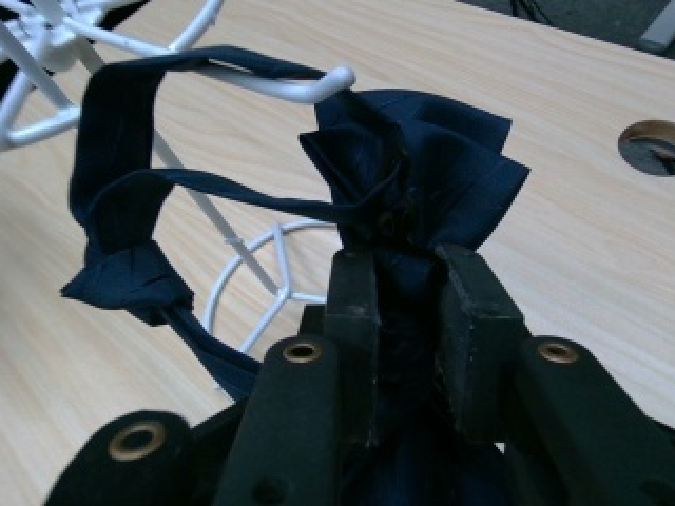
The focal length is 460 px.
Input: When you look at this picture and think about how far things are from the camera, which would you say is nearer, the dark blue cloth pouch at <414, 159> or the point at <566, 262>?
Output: the dark blue cloth pouch at <414, 159>
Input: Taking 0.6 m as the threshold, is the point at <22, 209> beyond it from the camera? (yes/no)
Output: no
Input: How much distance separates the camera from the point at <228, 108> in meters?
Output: 0.418 m
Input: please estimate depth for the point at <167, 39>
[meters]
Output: 0.500 m
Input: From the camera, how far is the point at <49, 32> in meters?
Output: 0.129 m
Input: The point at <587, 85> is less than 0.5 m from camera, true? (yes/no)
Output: yes
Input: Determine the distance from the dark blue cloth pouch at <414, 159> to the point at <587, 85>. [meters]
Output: 0.300 m
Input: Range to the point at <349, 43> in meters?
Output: 0.421 m
